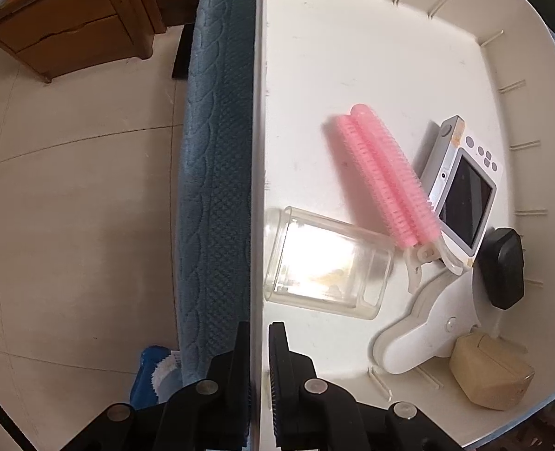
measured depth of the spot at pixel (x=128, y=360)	78.7 centimetres
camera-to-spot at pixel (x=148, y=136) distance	83.5 centimetres
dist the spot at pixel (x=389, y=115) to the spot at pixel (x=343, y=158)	5.0 centimetres
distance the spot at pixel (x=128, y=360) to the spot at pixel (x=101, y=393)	21.5 centimetres
